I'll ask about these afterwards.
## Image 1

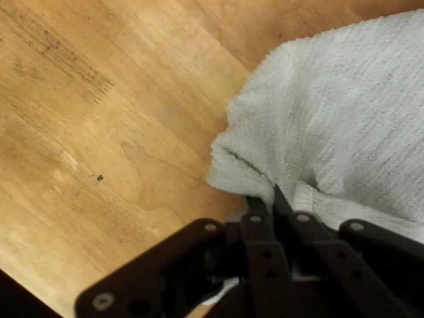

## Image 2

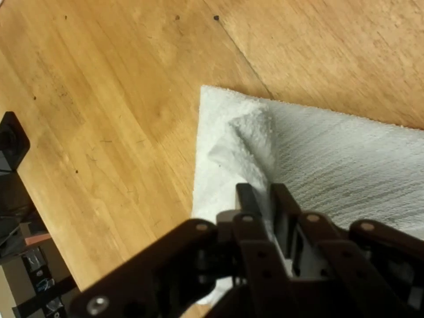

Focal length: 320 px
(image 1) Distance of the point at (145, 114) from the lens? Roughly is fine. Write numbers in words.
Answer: two hundred sixty-three millimetres
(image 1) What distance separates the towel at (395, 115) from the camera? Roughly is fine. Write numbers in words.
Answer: two hundred one millimetres
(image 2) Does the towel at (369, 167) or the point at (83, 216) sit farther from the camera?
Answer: the point at (83, 216)
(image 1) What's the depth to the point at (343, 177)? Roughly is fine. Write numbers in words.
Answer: two hundred six millimetres
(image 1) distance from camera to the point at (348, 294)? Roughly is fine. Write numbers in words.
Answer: eighty-two millimetres
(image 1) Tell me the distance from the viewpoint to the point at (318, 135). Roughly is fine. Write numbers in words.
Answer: one hundred ninety-nine millimetres
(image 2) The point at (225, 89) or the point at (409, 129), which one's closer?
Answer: the point at (409, 129)
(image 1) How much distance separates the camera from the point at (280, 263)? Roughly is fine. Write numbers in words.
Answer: ninety-three millimetres
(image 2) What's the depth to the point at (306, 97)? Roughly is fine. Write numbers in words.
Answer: two hundred eighty-two millimetres
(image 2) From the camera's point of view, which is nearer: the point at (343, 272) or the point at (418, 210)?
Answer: the point at (343, 272)
